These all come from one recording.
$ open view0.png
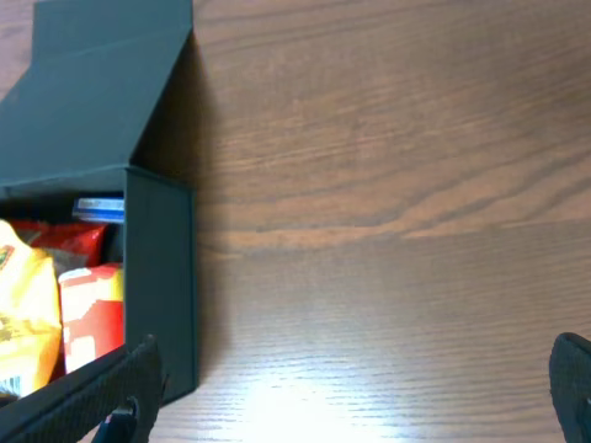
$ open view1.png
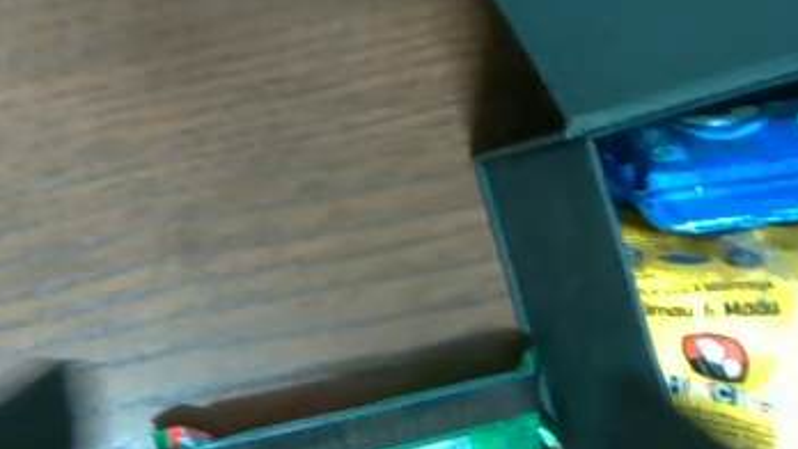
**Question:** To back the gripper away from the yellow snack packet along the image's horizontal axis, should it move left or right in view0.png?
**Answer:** right

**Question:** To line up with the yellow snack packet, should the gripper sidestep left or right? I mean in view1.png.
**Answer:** right

